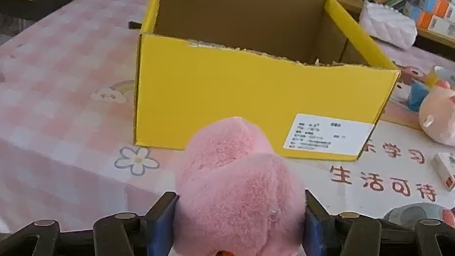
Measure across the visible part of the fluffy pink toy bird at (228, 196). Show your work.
Physical size ~ 4.3 cm
Edge pixels: (179, 196), (304, 197)
Size in the image = sqrt((304 - 179)**2 + (197 - 196)**2) = 125 px
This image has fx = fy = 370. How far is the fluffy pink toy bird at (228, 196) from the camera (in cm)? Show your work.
Depth = focal length * physical size / size in the image = 370 * 4.3 / 125 = 12.7 cm
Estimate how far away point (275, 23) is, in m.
0.508
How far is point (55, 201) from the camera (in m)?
0.336
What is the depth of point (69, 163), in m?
0.307
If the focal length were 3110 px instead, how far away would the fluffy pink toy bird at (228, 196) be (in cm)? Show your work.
Depth = focal length * physical size / size in the image = 3110 * 4.3 / 125 = 107.0 cm
